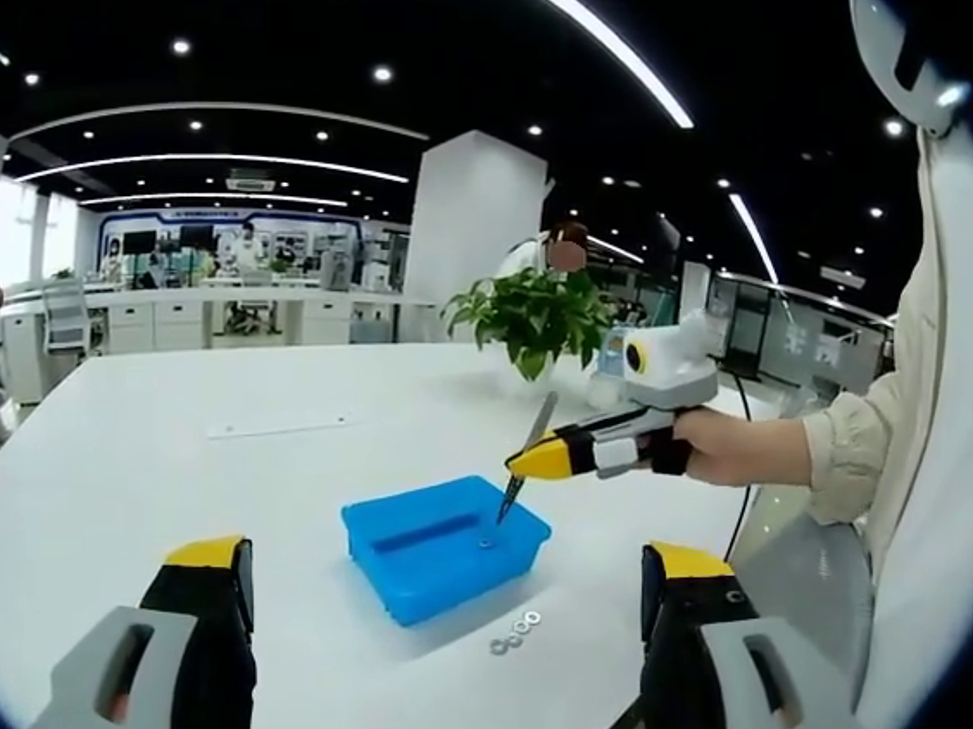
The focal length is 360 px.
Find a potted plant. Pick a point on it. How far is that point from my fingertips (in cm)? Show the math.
Where the fingertips would meet: pixel (462, 538), depth ≈ 11.6 cm
Potted plant: pixel (544, 314), depth ≈ 72.7 cm
Ahead = object depth − fingertip depth = 72.7 − 11.6 = 61.1 cm
Right of the fingertips ≈ 18.6 cm
Down from the fingertips ≈ -17.0 cm
Total distance = √(ahead² + right² + down²) = √(61.1² + 18.6² + (-17.0)²) = 66.1 cm
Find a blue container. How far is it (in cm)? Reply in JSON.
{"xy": [433, 550], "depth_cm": 33.6}
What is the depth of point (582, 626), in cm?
24.7
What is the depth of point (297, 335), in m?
2.74
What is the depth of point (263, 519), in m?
0.33
